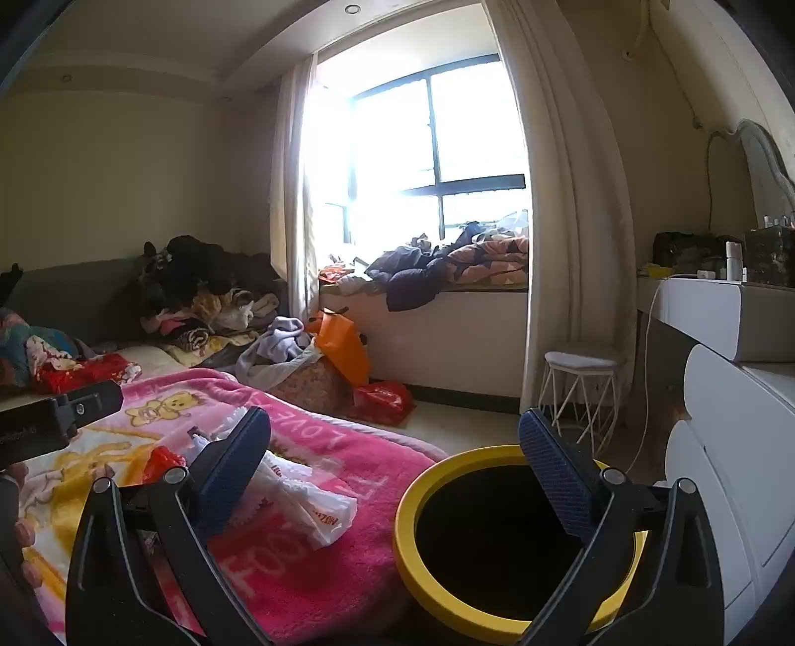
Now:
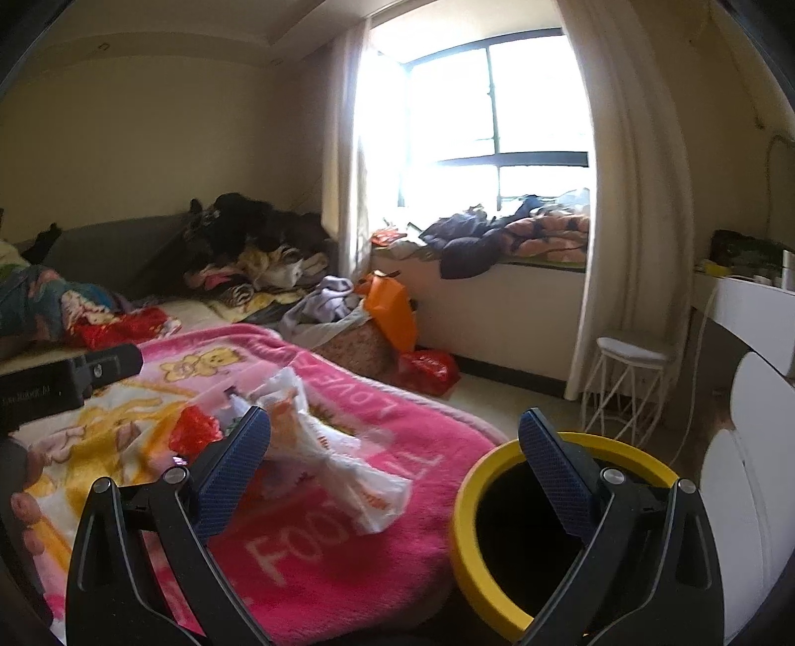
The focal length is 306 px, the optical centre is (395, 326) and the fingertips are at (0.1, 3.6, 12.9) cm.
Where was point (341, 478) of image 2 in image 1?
[294, 500]
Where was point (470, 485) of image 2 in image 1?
[409, 499]
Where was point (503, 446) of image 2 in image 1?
[439, 464]
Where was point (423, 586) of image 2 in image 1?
[377, 591]
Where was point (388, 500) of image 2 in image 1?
[337, 516]
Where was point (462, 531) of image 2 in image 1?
[402, 540]
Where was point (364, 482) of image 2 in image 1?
[315, 502]
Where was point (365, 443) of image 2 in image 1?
[317, 471]
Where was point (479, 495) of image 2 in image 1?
[419, 507]
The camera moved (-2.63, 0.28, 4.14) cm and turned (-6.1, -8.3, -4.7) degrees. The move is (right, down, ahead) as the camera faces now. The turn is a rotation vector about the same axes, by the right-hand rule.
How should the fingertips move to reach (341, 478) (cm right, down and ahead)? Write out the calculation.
Match in image 1: (294, 500)
Lens distortion: too large to triangulate
Depth ≈ 24.5 cm
Right of the camera ≈ -4.8 cm
Down from the camera ≈ 13.5 cm
From the fingertips = (right, down, depth) − fingertips = (-4.8, 13.5, 24.5) − (0.1, 3.6, 12.9) = (-4.9, 9.9, 11.6) cm
Between the fingers? no
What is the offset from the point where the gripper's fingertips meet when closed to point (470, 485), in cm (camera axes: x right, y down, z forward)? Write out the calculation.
Match in image 1: (409, 499)
Lens distortion: too large to triangulate
Depth ≈ 24.3 cm
Right of the camera ≈ 6.8 cm
Down from the camera ≈ 14.3 cm
From the fingertips = (right, down, depth) − fingertips = (6.8, 14.3, 24.3) − (0.1, 3.6, 12.9) = (6.7, 10.7, 11.4) cm
Between the fingers? no
